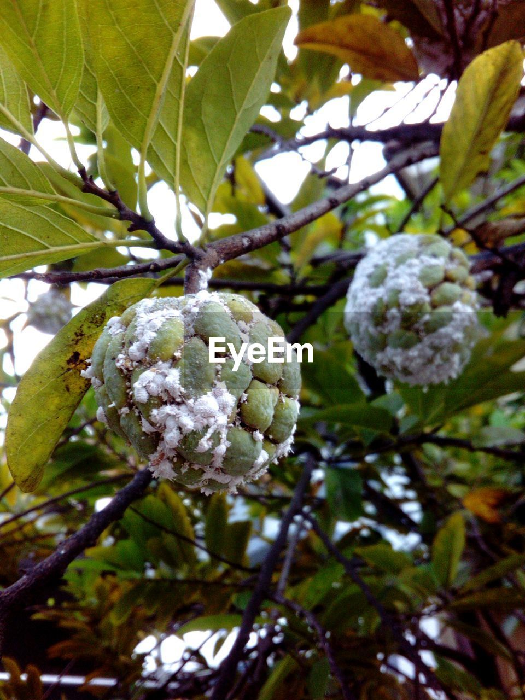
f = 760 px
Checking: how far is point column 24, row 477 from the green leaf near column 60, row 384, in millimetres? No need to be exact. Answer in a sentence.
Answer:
The distance separating point column 24, row 477 and the green leaf near column 60, row 384 is roughly 35 millimetres.
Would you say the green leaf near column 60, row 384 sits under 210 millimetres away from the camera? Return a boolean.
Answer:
False
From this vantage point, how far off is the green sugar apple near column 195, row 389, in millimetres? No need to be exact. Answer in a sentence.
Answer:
The depth of the green sugar apple near column 195, row 389 is 236 millimetres.
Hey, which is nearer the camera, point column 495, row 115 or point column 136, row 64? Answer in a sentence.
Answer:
In this photo, of point column 495, row 115 and point column 136, row 64, the one closer to the camera is point column 136, row 64.
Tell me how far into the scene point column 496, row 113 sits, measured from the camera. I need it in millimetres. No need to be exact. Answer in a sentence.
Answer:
In this image, the depth of point column 496, row 113 is roughly 354 millimetres.
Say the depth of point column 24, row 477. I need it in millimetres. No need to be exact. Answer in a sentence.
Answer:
The range from the camera to point column 24, row 477 is 267 millimetres.
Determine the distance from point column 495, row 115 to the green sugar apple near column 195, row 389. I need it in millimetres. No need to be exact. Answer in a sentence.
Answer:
The 3D distance between point column 495, row 115 and the green sugar apple near column 195, row 389 comes to 214 millimetres.
